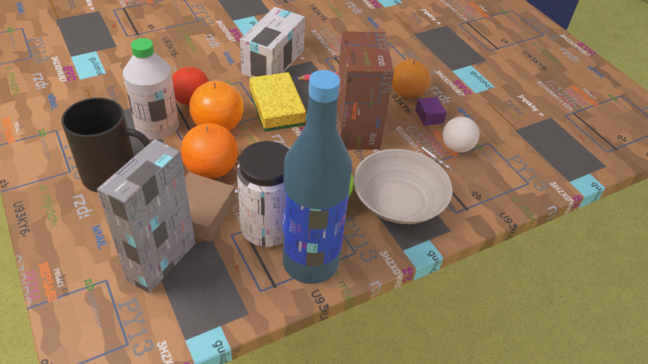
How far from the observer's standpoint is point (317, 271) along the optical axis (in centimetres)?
76.0

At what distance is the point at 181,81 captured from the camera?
96.1 cm

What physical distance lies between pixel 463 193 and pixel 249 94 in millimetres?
400

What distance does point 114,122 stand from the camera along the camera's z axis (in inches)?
33.94

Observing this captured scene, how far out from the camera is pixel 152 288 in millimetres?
755

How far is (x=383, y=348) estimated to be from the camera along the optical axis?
162.9cm

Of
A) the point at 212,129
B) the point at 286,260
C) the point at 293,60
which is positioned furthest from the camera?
the point at 293,60

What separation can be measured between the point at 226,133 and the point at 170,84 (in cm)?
12.3

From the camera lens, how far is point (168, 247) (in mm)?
748

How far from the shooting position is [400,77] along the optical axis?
1013 mm

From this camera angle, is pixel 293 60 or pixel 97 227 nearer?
pixel 97 227

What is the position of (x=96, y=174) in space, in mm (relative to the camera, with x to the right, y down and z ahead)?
(-315, -11, 833)

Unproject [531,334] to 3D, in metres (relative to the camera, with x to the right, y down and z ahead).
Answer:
(0.581, 0.429, 1.685)

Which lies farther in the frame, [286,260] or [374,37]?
[374,37]

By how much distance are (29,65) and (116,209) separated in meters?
0.553

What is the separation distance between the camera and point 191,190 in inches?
32.76

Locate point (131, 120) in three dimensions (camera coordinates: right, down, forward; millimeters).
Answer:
(-310, -99, 969)

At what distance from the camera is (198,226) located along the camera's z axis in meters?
0.797

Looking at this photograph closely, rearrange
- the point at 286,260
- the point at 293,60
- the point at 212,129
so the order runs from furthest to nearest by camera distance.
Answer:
the point at 293,60 → the point at 212,129 → the point at 286,260

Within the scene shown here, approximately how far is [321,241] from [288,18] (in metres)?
0.509

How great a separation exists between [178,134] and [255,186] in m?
0.282

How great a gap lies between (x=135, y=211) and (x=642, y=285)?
1.679 metres
